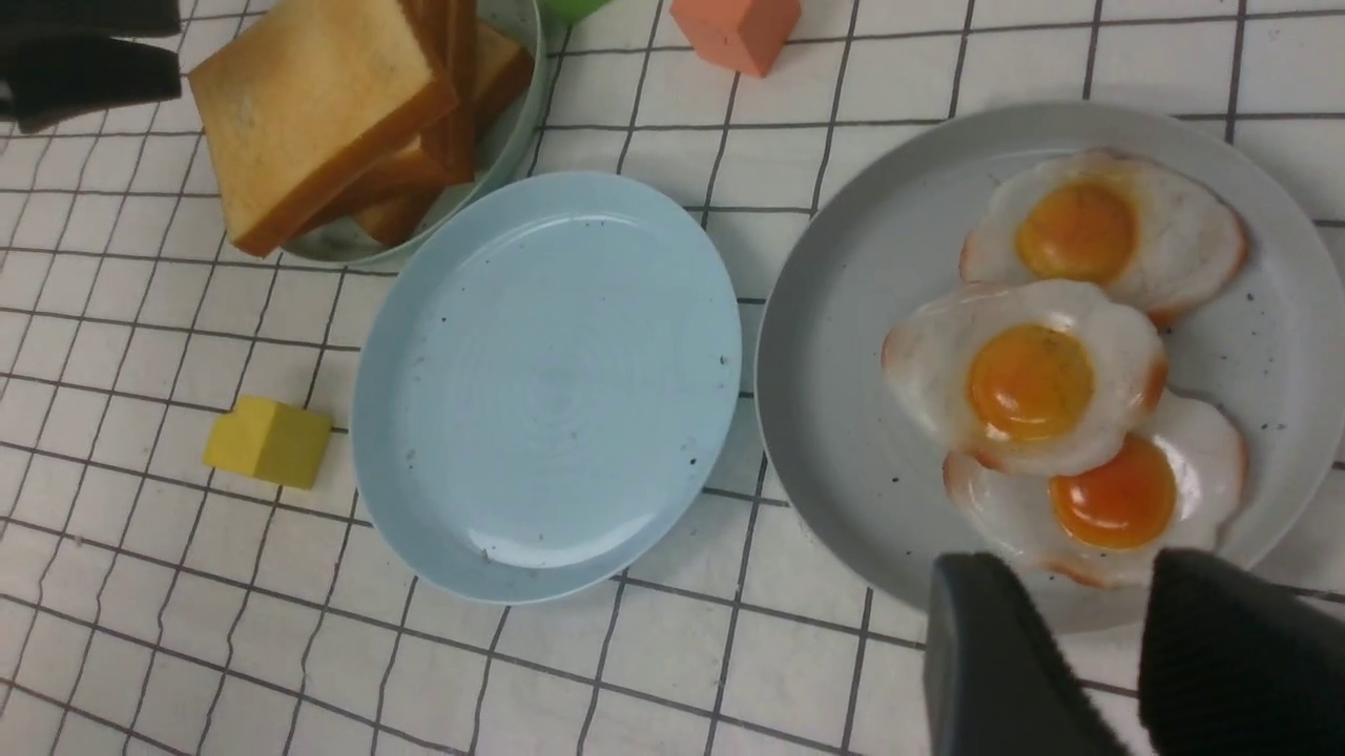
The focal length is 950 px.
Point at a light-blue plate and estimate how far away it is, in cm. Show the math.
Position in the image: (553, 355)
Opposite edges: (446, 588), (646, 187)
Size in the image = sqrt((646 - 446)**2 + (588 - 187)**2) = 448 px
Real size ~ 18.5 cm
Distance from the camera = focal length * real size / size in the image = 950 * 18.5 / 448 = 39.2 cm
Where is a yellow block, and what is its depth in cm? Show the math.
Position in the image: (268, 439)
Opposite edges: (257, 477), (277, 402)
Size in the image = sqrt((277 - 257)**2 + (477 - 402)**2) = 78 px
Real size ~ 3.4 cm
Distance from the camera = focal length * real size / size in the image = 950 * 3.4 / 78 = 41.4 cm
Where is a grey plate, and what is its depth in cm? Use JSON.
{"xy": [1258, 360], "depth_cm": 30.2}
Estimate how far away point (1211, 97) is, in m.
0.33
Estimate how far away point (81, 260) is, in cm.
58.0
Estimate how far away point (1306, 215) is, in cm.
29.3
